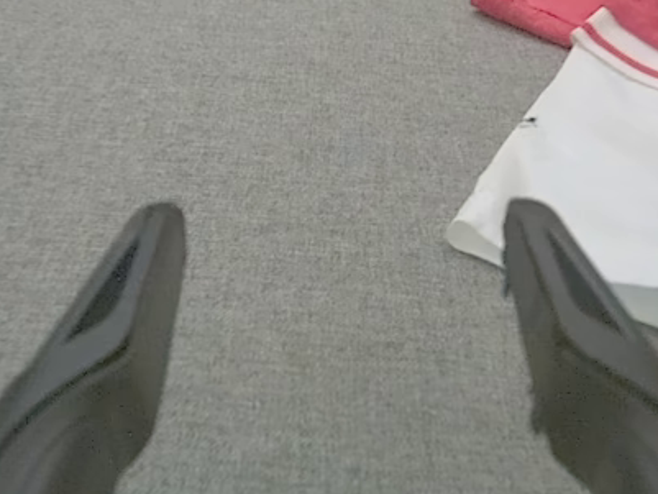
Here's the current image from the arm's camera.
How far does the surface at 255,307 lie from the point of view of this shot? Give it in cm. Leave out the unit.
=> 18.8
What is the distance between the camera and the surface at 445,335? Give it in cm. Leave out the unit.
=> 18.6
What's the distance to the surface at 30,422 from the camera position? Give it in cm. Leave out the unit.
=> 7.4
When you look at this photo, can you tell me which of the two, the surface at 604,66 or the surface at 204,306, is positioned farther away from the camera that took it?
=> surface at 604,66
So how far is the surface at 204,306 from the surface at 30,422? Give it in cm. Leave out the unit.
=> 11.2
If you measured straight from the surface at 445,335 to the surface at 255,307 with a ruler, what would you get? Give it in cm. Leave out the unit.
=> 4.4
Would the surface at 450,434 be more than 30 cm from the camera in this shot? Yes or no?
=> no
